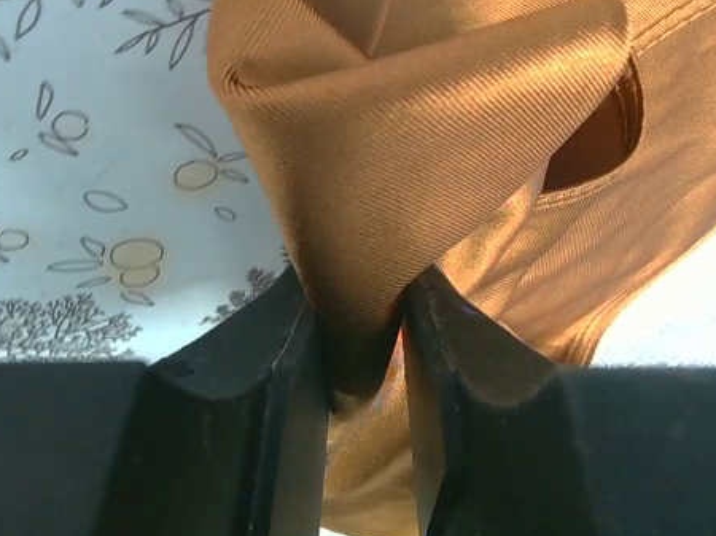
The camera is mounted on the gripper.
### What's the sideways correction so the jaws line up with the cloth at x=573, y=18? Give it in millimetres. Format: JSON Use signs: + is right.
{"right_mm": 39}

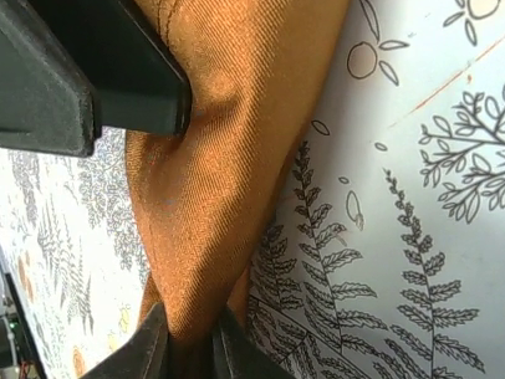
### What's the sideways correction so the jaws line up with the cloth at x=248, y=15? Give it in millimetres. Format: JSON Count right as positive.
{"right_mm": 11}

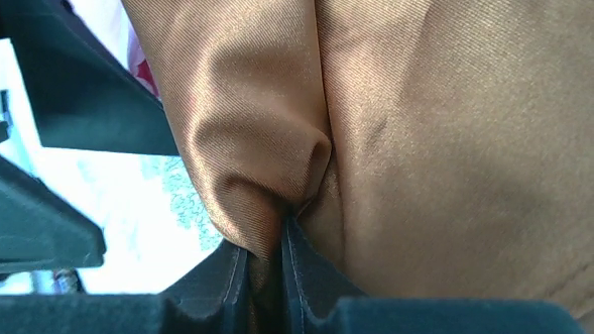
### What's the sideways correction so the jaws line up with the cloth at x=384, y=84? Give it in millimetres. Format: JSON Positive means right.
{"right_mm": 33}

